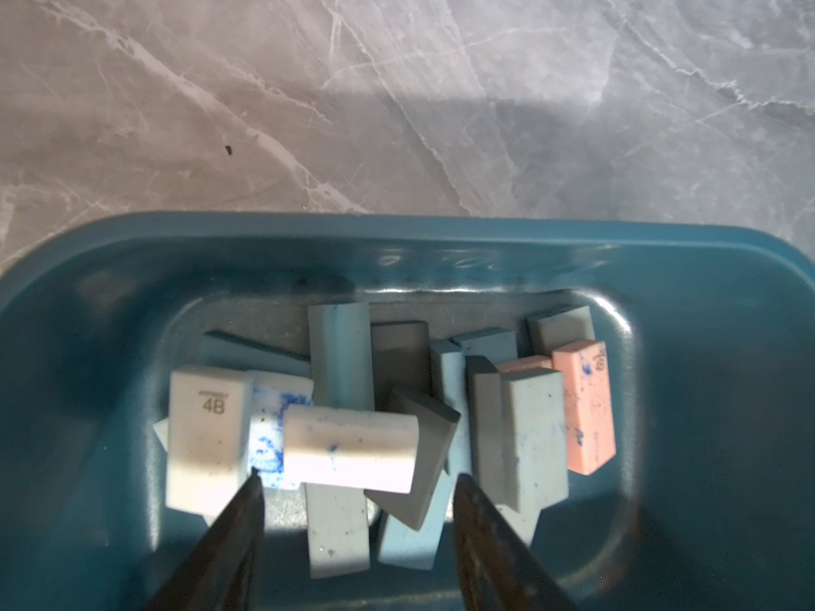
**Which horizontal direction does the pink eraser at <581, 357> take toward the dark teal storage box at <716, 516> in this image, right or left?**
right

**left or right: which way does the pink eraser at <581, 357> go to reach the white eraser at <350, 448>?**
left

**Image-space vertical direction needed to move the dark grey eraser at <438, 418> onto the dark teal storage box at <716, 516>: up or down?**
down

